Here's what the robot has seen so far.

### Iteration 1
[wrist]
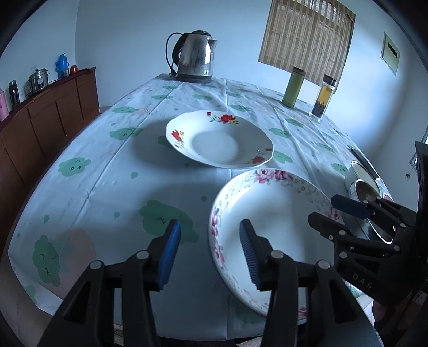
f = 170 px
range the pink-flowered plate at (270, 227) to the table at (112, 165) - 0.23 meters

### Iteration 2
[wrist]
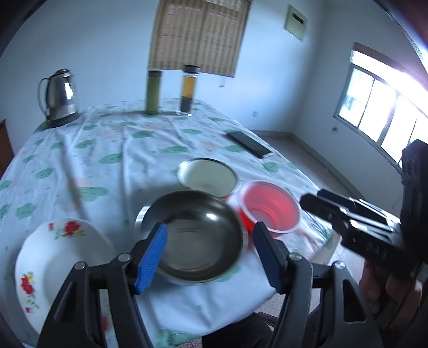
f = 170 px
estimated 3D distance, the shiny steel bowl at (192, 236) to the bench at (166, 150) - 0.27 meters
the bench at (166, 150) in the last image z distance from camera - 0.41 meters

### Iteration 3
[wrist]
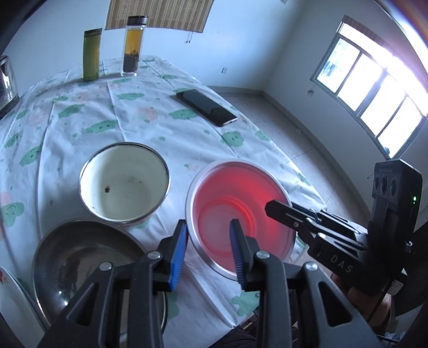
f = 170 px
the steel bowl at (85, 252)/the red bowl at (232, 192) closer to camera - the steel bowl

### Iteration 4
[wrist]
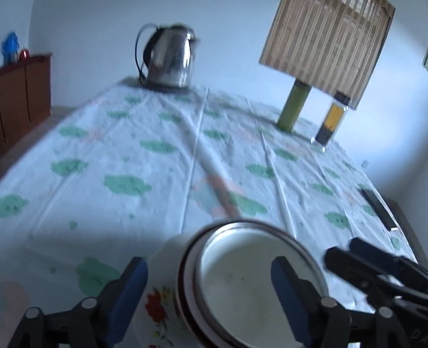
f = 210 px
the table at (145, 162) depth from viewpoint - 0.34 meters
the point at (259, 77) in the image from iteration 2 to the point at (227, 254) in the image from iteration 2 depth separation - 1.89 meters
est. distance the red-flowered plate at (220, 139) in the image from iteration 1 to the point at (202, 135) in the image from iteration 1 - 0.03 meters
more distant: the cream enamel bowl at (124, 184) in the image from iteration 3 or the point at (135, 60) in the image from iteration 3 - the point at (135, 60) in the image from iteration 3
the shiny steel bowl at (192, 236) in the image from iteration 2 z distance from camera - 0.21 meters
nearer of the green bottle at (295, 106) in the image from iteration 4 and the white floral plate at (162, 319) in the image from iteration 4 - the white floral plate
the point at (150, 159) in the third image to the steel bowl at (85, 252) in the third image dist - 0.13 meters
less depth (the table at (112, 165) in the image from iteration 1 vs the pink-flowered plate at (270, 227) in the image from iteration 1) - the pink-flowered plate
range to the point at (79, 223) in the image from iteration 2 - 0.16 meters
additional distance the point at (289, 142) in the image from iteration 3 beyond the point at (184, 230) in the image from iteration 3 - 2.09 meters
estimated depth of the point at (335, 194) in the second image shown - 0.15 meters
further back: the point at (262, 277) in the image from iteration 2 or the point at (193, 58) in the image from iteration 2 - the point at (193, 58) in the image from iteration 2
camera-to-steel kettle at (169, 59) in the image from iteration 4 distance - 0.63 meters
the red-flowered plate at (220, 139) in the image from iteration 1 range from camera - 0.29 meters
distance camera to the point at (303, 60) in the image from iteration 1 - 1.33 meters
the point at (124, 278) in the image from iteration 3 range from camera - 0.06 meters
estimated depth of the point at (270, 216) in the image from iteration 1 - 0.18 meters
